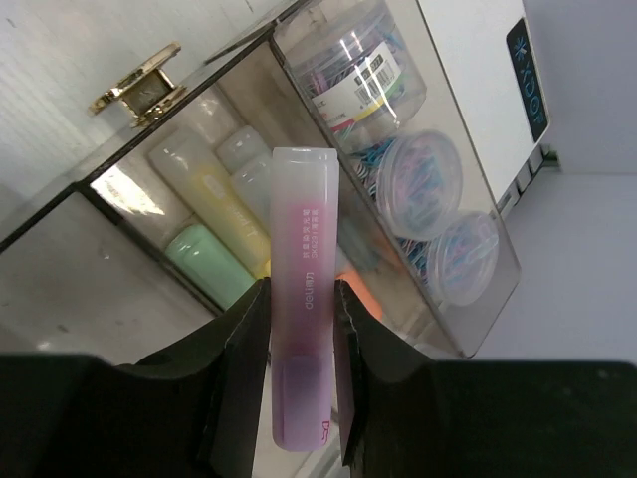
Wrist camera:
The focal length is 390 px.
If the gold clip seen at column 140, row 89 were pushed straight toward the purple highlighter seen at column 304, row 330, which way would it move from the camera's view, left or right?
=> right
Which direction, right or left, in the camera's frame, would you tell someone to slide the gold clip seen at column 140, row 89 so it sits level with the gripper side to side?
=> right
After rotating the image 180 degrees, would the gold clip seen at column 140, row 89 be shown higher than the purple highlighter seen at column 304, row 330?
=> no
